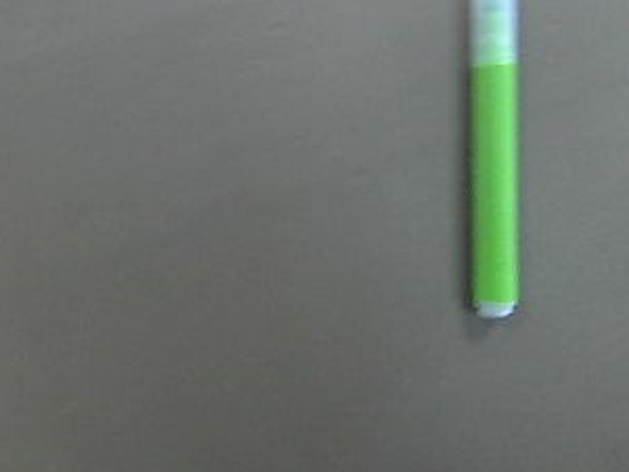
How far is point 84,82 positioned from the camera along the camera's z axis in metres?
0.341

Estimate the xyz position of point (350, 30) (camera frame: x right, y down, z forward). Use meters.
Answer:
(0.013, -0.079, 0.375)

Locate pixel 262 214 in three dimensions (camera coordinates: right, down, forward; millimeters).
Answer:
(-20, -8, 369)

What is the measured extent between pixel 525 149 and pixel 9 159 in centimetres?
20.5

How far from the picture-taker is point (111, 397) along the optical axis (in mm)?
355

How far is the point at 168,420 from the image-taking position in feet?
1.191

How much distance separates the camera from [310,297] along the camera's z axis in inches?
14.92

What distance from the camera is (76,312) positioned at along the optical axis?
34.7cm

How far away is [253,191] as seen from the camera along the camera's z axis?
1.205ft

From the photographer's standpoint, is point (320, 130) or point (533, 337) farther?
point (533, 337)

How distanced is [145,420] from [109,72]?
0.130 metres

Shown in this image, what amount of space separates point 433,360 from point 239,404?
81mm

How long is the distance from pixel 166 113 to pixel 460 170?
12.1 centimetres

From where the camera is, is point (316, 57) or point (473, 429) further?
point (473, 429)

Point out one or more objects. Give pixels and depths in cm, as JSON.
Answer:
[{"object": "green pen", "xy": [498, 147], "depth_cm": 39.4}]

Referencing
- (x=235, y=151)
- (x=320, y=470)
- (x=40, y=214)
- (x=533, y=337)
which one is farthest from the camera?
(x=533, y=337)

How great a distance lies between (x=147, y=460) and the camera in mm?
361

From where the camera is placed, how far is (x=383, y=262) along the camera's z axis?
15.30 inches
